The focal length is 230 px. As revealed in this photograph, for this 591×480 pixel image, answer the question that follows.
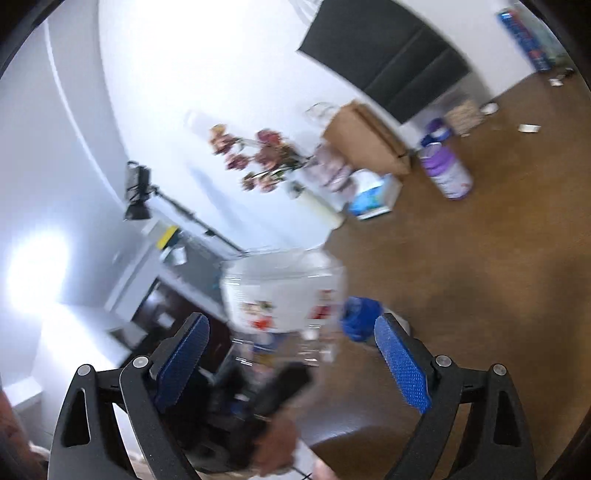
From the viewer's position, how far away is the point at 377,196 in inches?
21.15

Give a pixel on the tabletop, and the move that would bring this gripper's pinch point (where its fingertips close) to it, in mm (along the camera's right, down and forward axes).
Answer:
(480, 277), offset (239, -3, 83)

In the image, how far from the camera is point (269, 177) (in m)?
0.796

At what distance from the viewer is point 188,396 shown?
145 millimetres

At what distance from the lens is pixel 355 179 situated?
631mm

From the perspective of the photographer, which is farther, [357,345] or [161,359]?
[357,345]

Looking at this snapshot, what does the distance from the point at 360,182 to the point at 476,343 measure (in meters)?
0.540

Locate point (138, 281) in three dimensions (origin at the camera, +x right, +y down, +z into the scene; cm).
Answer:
(-300.8, 60.4, 369.0)

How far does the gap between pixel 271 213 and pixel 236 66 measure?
0.921 meters

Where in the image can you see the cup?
(284,295)

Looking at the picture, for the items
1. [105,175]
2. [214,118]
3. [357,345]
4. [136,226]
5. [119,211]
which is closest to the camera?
[357,345]

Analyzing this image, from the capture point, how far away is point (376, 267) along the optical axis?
1.498 feet

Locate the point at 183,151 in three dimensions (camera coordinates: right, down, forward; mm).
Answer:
(-692, -637, 1232)

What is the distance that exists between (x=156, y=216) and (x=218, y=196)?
213.7 centimetres

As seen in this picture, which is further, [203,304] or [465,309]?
[203,304]

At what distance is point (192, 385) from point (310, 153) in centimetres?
85.6

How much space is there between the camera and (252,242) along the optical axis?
6.454 ft

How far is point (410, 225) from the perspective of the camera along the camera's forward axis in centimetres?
42.9

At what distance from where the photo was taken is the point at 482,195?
0.266 meters
